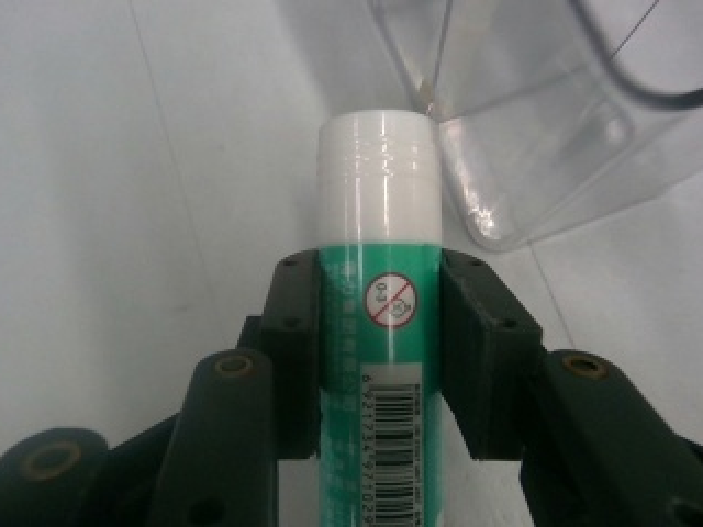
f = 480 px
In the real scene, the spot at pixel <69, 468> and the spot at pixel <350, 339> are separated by 2 in, point to point.
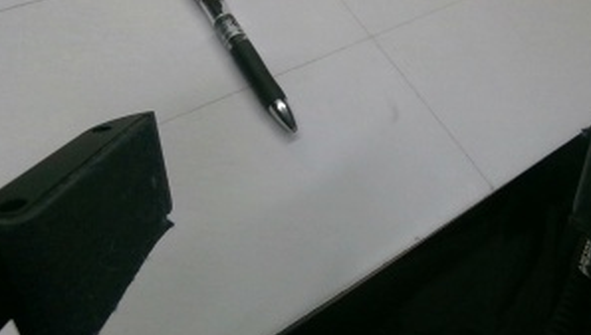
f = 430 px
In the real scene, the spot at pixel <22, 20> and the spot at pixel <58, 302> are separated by 8 in, point to point.
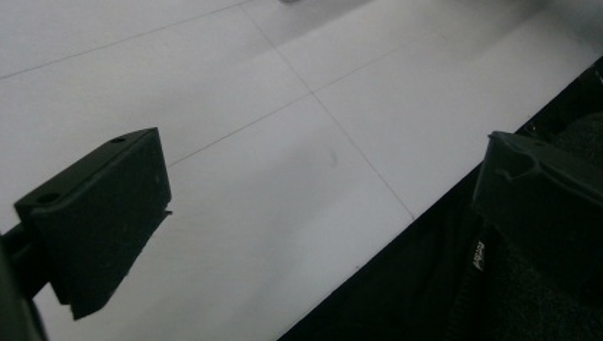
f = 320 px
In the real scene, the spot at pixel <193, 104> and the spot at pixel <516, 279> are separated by 10 in, point to point.
